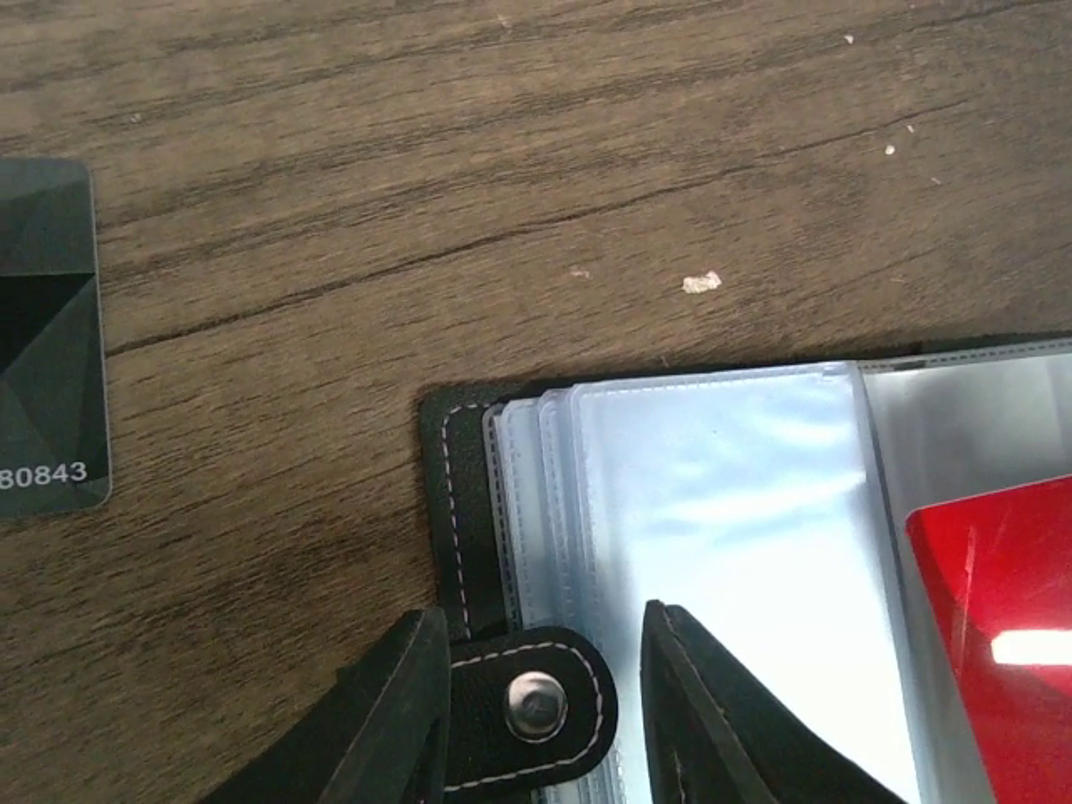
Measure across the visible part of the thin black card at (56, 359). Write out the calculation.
Physical size ≈ 5.4 cm
Opposite edges: (56, 159), (56, 513)
Apparent size = 513 - 159 = 354 px
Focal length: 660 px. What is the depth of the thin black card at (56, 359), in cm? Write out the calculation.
Depth = focal length * physical size / apparent size = 660 * 5.4 / 354 = 10.1 cm
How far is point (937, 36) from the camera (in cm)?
15.7
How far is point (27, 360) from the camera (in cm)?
9.5
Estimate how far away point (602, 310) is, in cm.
12.2
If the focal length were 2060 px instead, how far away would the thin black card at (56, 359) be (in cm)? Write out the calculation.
Depth = focal length * physical size / apparent size = 2060 * 5.4 / 354 = 31.4 cm
